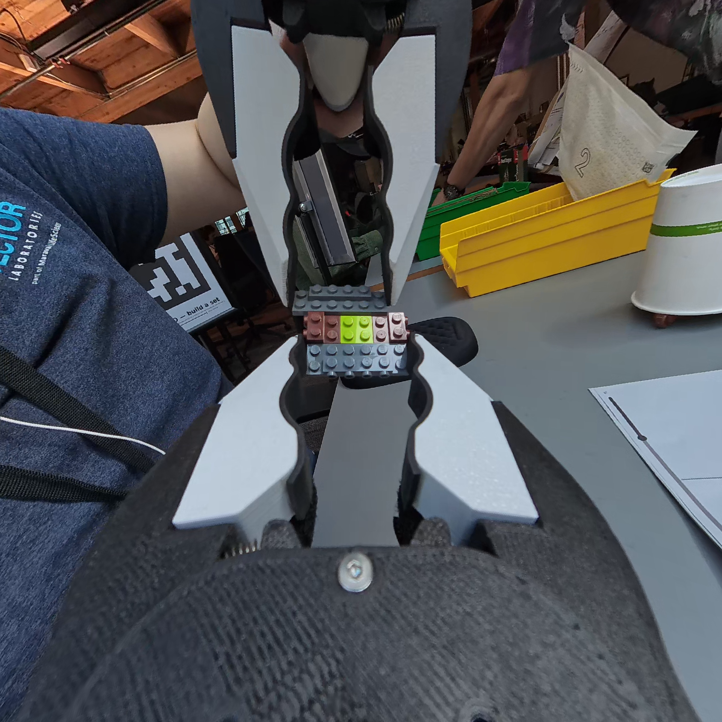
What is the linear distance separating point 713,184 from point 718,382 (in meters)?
0.15

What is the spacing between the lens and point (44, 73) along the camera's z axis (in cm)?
310.1

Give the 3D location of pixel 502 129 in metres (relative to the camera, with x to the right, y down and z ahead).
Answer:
(0.307, -0.505, 0.659)

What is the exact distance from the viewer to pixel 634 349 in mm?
290

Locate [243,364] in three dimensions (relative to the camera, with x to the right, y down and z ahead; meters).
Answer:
(-0.963, 0.029, 2.490)

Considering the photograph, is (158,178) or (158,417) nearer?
(158,417)

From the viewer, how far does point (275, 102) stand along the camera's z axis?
0.12m

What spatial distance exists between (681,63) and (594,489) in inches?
221.64

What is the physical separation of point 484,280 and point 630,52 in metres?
5.66

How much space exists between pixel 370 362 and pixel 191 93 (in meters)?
5.95

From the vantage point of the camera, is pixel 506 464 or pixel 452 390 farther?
pixel 452 390

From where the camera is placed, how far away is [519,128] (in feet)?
12.15

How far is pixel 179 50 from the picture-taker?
394.8 cm

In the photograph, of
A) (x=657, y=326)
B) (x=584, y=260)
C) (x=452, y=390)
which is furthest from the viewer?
(x=584, y=260)

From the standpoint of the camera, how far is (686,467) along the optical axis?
0.614 feet

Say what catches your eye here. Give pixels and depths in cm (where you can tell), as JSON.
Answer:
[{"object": "grey plates", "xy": [355, 358], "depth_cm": 14.0}, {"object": "grey table", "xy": [547, 351], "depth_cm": 33.0}, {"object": "white cup", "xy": [687, 250], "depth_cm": 26.4}, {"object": "white bag", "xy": [609, 137], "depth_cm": 43.4}, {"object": "green bin", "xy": [469, 207]}, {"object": "black armrest", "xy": [445, 332], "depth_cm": 40.5}]

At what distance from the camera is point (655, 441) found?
20.8 cm

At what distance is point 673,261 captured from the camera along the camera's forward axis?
275 mm
